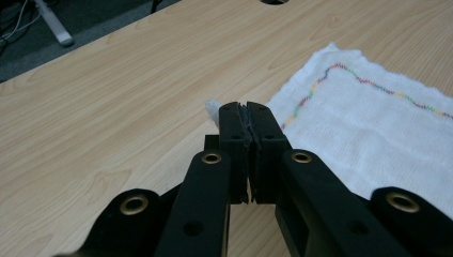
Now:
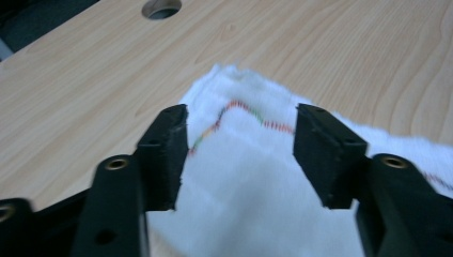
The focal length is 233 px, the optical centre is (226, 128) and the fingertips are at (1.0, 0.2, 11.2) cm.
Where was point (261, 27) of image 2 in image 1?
[360, 22]
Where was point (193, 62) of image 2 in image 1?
[309, 39]
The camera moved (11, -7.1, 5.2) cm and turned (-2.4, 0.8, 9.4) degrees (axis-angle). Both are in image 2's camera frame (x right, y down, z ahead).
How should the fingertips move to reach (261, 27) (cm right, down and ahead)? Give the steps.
In image 1: (360, 22)
Lens distortion: small
With the camera's turn undone = (360, 22) rotated by (2.4, -0.8, -9.4) degrees = (338, -10)
Shift in x = 338 − 261 = 77 px
Pixels from centre = 338 − 226 = 112 px
Depth = (focal length × move right − pixels from centre × move ahead) ÷ shift = (233 × 11 − 112 × 5.2) ÷ 77 = (2563 − 582.4) ÷ 77 = 1980.6 ÷ 77 = 25.7 cm
Right of the camera = (x − centre x) × depth ÷ focal length = (261 − 226) × 25.7 ÷ 233 = 3.9 cm
Down from the camera = (y − centre y) × depth ÷ focal length = (27 − 128) × 25.7 ÷ 233 = -11.1 cm
Offset = (right, down, depth) − fingertips = (3.9, -11.1, 25.7) − (1.0, 0.2, 11.2) = (2.9, -11.3, 14.5) cm
Between the fingers? no
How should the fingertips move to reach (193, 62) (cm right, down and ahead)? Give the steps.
In image 1: (309, 39)
Lens distortion: small
With the camera's turn undone = (309, 39) rotated by (2.4, -0.8, -9.4) degrees = (290, 16)
Shift in x = 290 − 193 = 97 px
Pixels from centre = 290 − 226 = 64 px
Depth = (focal length × move right − pixels from centre × move ahead) ÷ shift = (233 × 11 − 64 × 5.2) ÷ 97 = (2563 − 332.8) ÷ 97 = 2230.2 ÷ 97 = 23.0 cm
Right of the camera = (x − centre x) × depth ÷ focal length = (193 − 226) × 23.0 ÷ 233 = -3.3 cm
Down from the camera = (y − centre y) × depth ÷ focal length = (62 − 128) × 23.0 ÷ 233 = -6.5 cm
Offset = (right, down, depth) − fingertips = (-3.3, -6.5, 23.0) − (1.0, 0.2, 11.2) = (-4.3, -6.7, 11.8) cm
Between the fingers? no
